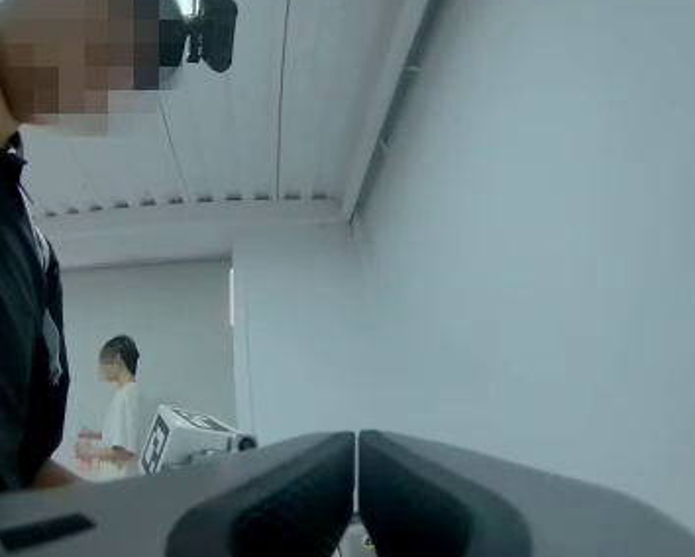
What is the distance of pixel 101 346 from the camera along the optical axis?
1.822 m

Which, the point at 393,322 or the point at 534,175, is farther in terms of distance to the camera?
the point at 393,322

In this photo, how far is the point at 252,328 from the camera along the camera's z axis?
74.54 inches

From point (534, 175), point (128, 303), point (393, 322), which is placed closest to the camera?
point (534, 175)

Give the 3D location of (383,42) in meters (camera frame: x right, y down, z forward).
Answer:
(0.171, -1.153, 1.226)

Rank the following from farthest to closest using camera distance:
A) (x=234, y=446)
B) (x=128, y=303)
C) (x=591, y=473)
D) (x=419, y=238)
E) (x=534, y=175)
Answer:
1. (x=128, y=303)
2. (x=419, y=238)
3. (x=534, y=175)
4. (x=591, y=473)
5. (x=234, y=446)

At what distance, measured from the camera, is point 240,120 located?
1602 millimetres

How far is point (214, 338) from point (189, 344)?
18.9cm

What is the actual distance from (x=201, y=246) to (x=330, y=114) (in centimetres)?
137.4

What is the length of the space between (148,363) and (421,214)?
2.010m

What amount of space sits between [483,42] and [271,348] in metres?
1.915

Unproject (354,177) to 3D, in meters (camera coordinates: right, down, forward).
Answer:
(0.045, -0.682, 1.943)

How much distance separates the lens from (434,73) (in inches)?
46.66

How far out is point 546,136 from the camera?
0.689m

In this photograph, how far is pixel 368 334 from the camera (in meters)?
2.000

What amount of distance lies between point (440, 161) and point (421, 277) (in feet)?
1.793

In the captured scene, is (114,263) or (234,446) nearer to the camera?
(234,446)

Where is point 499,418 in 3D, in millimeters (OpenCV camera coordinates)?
(522, 480, 889)

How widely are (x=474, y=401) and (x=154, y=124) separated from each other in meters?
2.181

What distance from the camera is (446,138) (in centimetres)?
116.4

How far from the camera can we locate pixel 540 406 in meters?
0.730

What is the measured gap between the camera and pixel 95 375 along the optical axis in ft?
5.695

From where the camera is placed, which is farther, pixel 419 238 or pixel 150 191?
pixel 150 191
